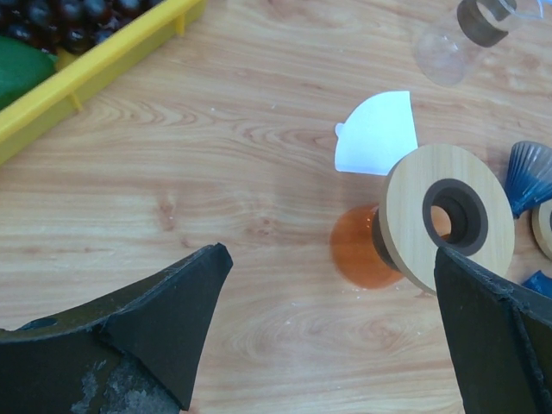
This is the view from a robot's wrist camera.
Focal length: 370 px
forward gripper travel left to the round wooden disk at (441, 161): 130 millimeters.
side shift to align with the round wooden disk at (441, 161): Right 87 millimeters.
